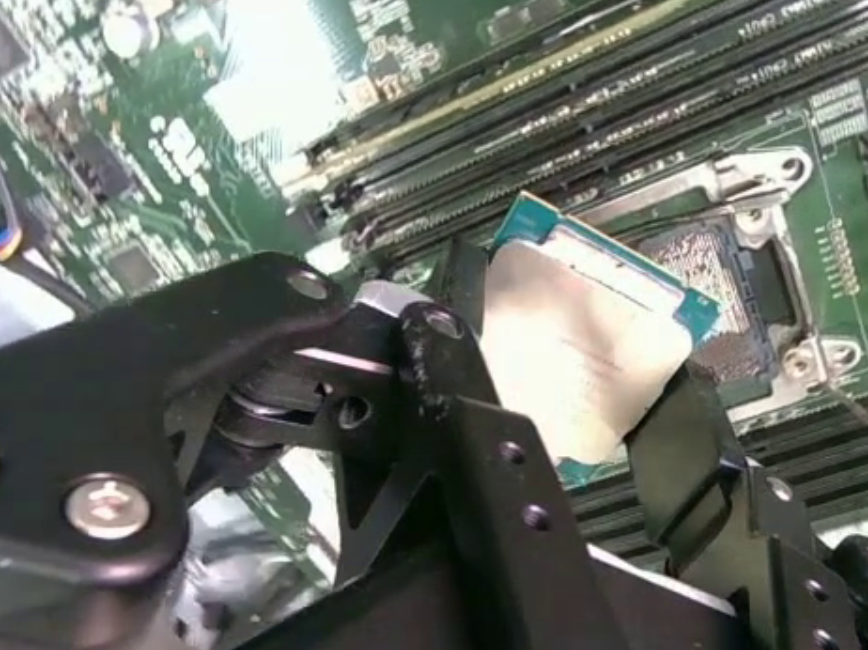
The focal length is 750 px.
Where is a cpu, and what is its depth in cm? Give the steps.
Pixel: (585, 346)
Edge pixels: (485, 284), (658, 395)
Size in the image = √((658 − 485)² + (395 − 284)²) = 206 px
Real size ≈ 4.2 cm
Distance from the camera = focal length × real size ÷ size in the image = 750 × 4.2 ÷ 206 = 15.3 cm
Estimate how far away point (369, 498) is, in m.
0.109
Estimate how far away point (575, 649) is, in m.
0.067
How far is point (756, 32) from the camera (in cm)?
16.3
